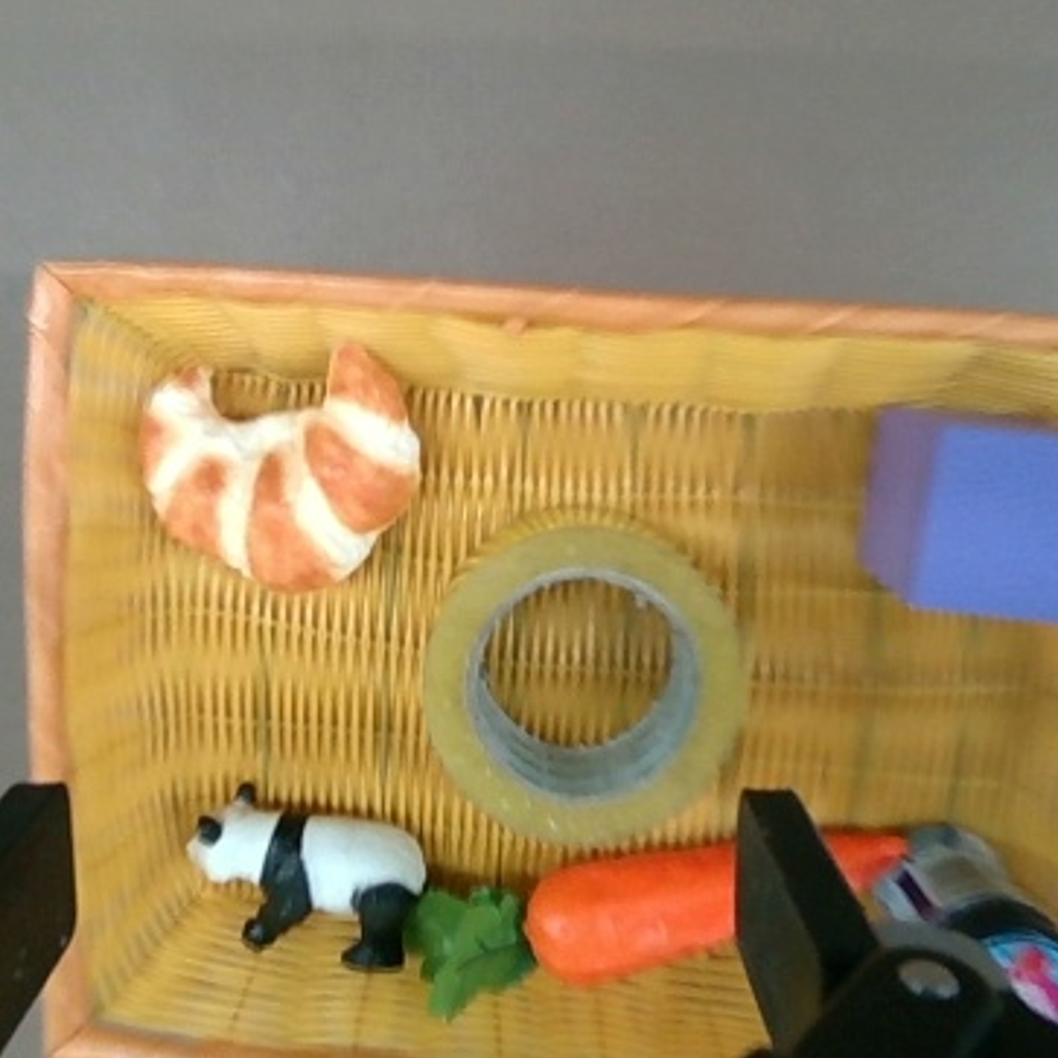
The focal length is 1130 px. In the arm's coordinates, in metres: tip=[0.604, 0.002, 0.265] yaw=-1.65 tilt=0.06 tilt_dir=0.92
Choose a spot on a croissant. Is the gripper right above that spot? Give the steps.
Croissant: at (287, 496)
Where the gripper would land: (482, 576)
Error right in the image ≈ -0.066 m
Error up in the image ≈ 0.028 m
Image right, in the arm's axes = (cos(yaw), sin(yaw)) = (cos(-1.65), sin(-1.65)) = (-0.079, -0.997)
Image up, in the arm's axes = (-sin(yaw), cos(yaw)) = (0.997, -0.079)
Move = error right · image right + error up · image up = -0.066 · (-0.079, -0.997) + 0.028 · (0.997, -0.079) = (0.033, 0.064) m
Goal = tip + move = (0.604, 0.002) + (0.033, 0.064) = (0.637, 0.066) m
Length of the move = √(0.033² + 0.064²) = 0.072 m
Lined up (within 0.02 m)? 0.072 ≥ 0.02, so no
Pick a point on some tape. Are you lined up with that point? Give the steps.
Tape: at (604, 794)
Where the gripper would land: (482, 576)
Error right in the image ≈ 0.041 m
Error up in the image ≈ -0.080 m
Image right, in the arm's axes = (cos(yaw), sin(yaw)) = (cos(-1.65), sin(-1.65)) = (-0.079, -0.997)
Image up, in the arm's axes = (-sin(yaw), cos(yaw)) = (0.997, -0.079)
Move = error right · image right + error up · image up = 0.041 · (-0.079, -0.997) + (-0.080) · (0.997, -0.079) = (-0.083, -0.035) m
Goal = tip + move = (0.604, 0.002) + (-0.083, -0.035) = (0.521, -0.033) m
Length of the move = √((-0.083)² + (-0.035)²) = 0.090 m
Lined up (within 0.02 m)? 0.090 ≥ 0.02, so no
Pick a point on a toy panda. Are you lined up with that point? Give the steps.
Toy panda: at (339, 867)
Where the gripper would land: (482, 576)
Error right in the image ≈ -0.056 m
Error up in the image ≈ -0.113 m
Image right, in the arm's axes = (cos(yaw), sin(yaw)) = (cos(-1.65), sin(-1.65)) = (-0.079, -0.997)
Image up, in the arm's axes = (-sin(yaw), cos(yaw)) = (0.997, -0.079)
Move = error right · image right + error up · image up = -0.056 · (-0.079, -0.997) + (-0.113) · (0.997, -0.079) = (-0.108, 0.065) m
Goal = tip + move = (0.604, 0.002) + (-0.108, 0.065) = (0.496, 0.067) m
Length of the move = √((-0.108)² + 0.065²) = 0.126 m
Lined up (within 0.02 m)? 0.126 ≥ 0.02, so no
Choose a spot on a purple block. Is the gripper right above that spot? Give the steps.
Purple block: at (995, 517)
Where the gripper would land: (482, 576)
Error right in the image ≈ 0.166 m
Error up in the image ≈ 0.019 m
Image right, in the arm's axes = (cos(yaw), sin(yaw)) = (cos(-1.65), sin(-1.65)) = (-0.079, -0.997)
Image up, in the arm's axes = (-sin(yaw), cos(yaw)) = (0.997, -0.079)
Move = error right · image right + error up · image up = 0.166 · (-0.079, -0.997) + 0.019 · (0.997, -0.079) = (0.006, -0.167) m
Goal = tip + move = (0.604, 0.002) + (0.006, -0.167) = (0.610, -0.165) m
Length of the move = √(0.006² + (-0.167)²) = 0.167 m
Lined up (within 0.02 m)? 0.167 ≥ 0.02, so no
